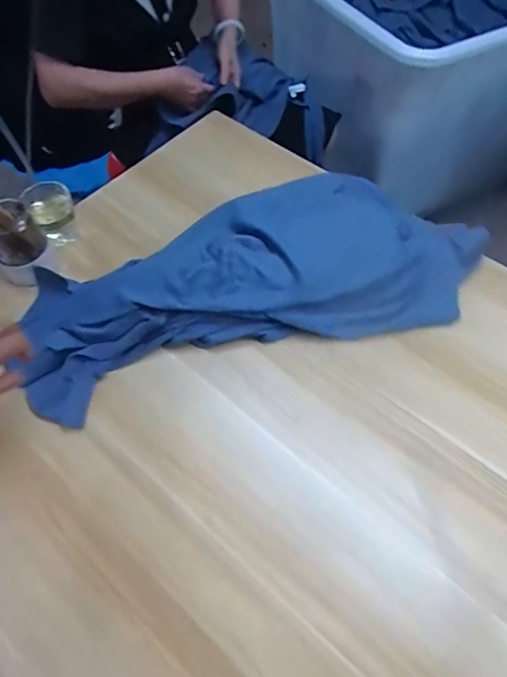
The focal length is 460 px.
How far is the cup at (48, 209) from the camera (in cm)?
73.9
